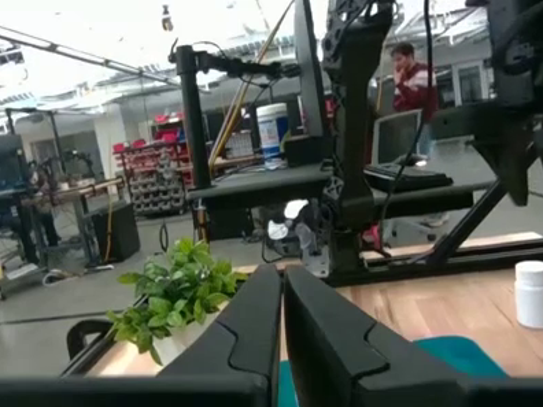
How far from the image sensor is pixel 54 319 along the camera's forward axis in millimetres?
2635

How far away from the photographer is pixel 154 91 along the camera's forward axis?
432.6cm

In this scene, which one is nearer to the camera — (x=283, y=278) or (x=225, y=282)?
(x=283, y=278)

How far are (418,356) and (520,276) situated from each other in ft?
1.71

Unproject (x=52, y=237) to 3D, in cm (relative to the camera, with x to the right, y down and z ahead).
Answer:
(-183.6, 28.8, 360.2)

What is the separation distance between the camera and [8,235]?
351.0 centimetres

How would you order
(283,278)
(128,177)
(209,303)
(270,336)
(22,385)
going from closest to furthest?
(22,385) < (270,336) < (283,278) < (209,303) < (128,177)

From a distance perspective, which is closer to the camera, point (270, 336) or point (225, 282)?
point (270, 336)

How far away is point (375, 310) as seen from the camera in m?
0.59

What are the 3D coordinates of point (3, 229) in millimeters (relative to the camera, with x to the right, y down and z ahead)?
(-2215, 215, 3511)

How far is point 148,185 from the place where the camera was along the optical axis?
12.364 ft

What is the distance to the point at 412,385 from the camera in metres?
0.05

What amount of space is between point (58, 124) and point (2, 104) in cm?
55.0

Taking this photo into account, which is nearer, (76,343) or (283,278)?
(283,278)

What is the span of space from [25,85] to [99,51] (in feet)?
2.60

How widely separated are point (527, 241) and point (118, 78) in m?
4.23

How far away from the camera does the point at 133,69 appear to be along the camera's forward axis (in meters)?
4.25

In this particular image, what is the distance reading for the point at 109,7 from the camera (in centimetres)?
383.8

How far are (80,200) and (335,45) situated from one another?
11.247 ft

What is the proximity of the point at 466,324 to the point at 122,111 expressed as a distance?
4.22 metres

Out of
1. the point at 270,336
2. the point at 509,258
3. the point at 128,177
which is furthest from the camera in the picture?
the point at 128,177

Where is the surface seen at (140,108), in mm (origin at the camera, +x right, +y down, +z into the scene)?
(-1288, -928, 4292)

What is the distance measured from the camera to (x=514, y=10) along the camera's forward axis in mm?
405
